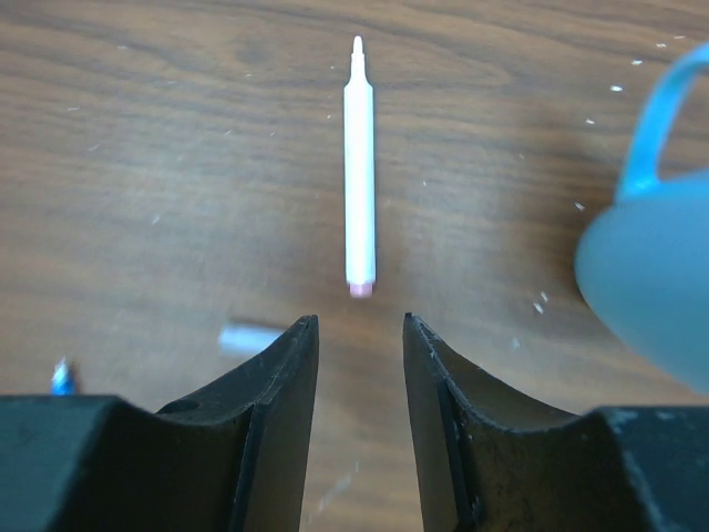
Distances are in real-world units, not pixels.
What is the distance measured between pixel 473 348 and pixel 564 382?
0.05 m

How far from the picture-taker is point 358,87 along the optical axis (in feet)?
0.62

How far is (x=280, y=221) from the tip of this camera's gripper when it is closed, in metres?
0.07

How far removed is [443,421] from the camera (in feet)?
0.25

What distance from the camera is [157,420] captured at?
41mm

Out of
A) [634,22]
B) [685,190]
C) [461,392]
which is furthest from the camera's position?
[634,22]

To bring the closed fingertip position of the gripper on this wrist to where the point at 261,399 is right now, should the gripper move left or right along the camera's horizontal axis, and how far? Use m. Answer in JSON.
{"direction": "left", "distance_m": 0.017}

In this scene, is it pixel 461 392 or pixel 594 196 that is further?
pixel 594 196

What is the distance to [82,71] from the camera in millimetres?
190

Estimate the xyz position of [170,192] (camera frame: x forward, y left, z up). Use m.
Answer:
(0.197, 0.088, 0.037)

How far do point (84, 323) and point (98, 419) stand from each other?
0.20 meters

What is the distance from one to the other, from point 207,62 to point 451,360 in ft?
0.55

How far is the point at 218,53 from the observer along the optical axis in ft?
0.62

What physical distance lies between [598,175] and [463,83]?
2.98 inches

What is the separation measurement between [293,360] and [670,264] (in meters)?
0.12

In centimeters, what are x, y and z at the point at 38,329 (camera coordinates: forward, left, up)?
(20.4, 15.4, -2.7)

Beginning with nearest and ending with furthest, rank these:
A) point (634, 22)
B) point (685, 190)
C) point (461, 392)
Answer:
1. point (461, 392)
2. point (685, 190)
3. point (634, 22)

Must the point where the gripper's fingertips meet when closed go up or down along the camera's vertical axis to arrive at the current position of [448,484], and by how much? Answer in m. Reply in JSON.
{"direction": "down", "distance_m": 0.017}

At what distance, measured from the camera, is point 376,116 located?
19.5cm

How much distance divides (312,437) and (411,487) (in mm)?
57

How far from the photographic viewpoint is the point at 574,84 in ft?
0.64

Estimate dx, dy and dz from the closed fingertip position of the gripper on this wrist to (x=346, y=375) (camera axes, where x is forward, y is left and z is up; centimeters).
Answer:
(6.1, 0.7, -3.1)

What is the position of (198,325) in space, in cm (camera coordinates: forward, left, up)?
(20.6, 7.8, -2.5)

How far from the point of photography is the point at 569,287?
0.680ft

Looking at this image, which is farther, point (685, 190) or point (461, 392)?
point (685, 190)

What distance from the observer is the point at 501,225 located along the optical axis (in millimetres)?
202

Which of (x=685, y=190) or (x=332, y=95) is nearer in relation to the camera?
(x=685, y=190)
